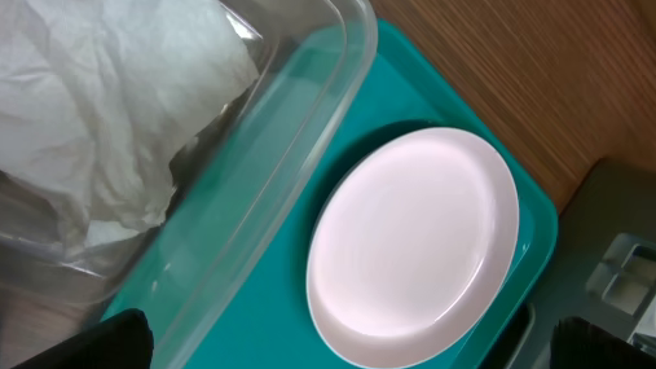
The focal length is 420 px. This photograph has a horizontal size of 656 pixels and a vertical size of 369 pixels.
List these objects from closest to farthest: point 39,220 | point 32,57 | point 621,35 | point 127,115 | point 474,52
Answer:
1. point 32,57
2. point 127,115
3. point 39,220
4. point 474,52
5. point 621,35

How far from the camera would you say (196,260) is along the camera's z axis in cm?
24.5

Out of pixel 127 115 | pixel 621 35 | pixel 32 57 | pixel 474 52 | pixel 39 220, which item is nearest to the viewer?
pixel 32 57

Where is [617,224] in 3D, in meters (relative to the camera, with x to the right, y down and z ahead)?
(0.254, 0.035, 0.351)

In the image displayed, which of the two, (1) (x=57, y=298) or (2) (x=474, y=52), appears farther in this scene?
(2) (x=474, y=52)

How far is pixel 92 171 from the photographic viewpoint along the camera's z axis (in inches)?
7.40

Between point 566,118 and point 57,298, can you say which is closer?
point 57,298

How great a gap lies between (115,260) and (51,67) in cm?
11.1

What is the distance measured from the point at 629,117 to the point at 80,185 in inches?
18.42

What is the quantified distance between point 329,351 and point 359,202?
0.118 meters

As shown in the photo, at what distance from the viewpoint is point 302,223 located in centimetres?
28.0

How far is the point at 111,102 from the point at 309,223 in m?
0.142

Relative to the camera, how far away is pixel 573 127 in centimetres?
37.1

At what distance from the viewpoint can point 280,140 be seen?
9.62 inches

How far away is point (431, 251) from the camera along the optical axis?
0.327 metres

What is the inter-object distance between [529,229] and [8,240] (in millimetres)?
377

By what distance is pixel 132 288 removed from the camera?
23.9 centimetres

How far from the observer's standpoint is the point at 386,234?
1.001 feet

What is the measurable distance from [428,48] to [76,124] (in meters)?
0.218

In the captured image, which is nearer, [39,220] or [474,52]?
[39,220]

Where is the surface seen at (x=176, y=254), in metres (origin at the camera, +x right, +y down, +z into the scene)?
(-0.085, 0.039, 0.242)

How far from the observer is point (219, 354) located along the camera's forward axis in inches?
11.01

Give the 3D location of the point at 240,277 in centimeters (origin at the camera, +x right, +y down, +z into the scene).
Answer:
(-3.1, 3.4, 15.4)
